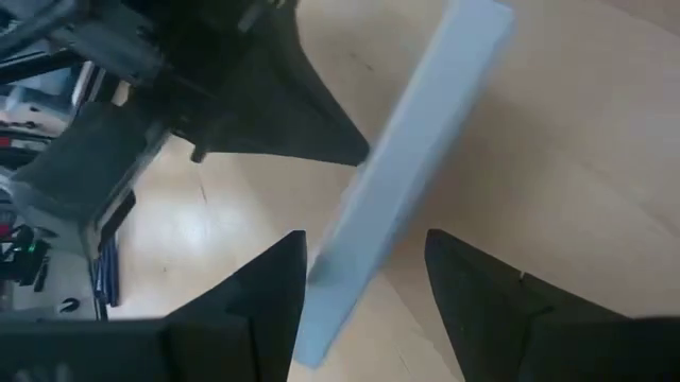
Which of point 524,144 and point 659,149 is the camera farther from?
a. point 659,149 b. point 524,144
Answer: b
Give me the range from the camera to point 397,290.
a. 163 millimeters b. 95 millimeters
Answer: a
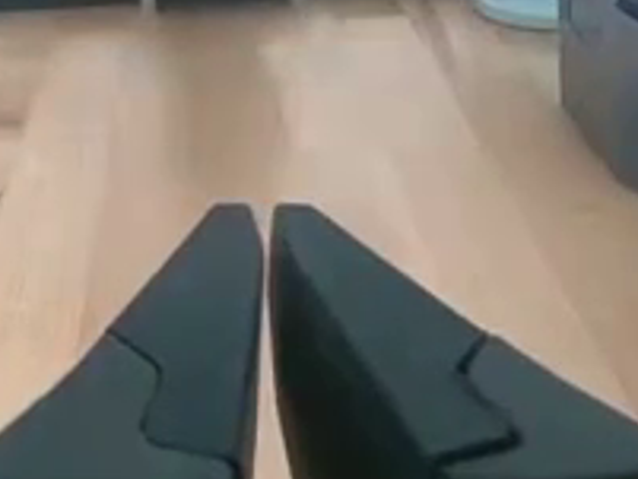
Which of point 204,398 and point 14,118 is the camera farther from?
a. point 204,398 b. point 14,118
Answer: b
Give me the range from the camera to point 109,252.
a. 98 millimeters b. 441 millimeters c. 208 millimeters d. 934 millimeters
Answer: b
